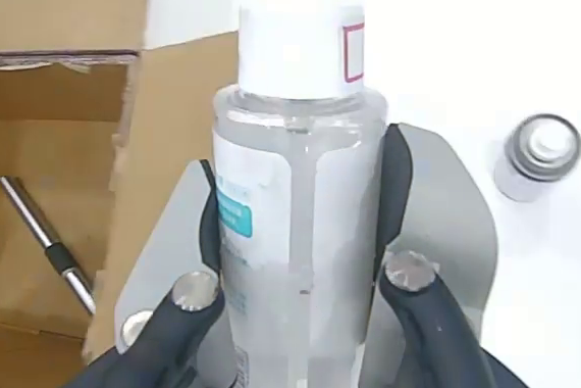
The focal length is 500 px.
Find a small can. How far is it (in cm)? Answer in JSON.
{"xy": [538, 158], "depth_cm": 30.2}
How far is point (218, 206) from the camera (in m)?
0.11
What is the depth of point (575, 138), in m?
0.30
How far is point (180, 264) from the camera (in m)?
0.10
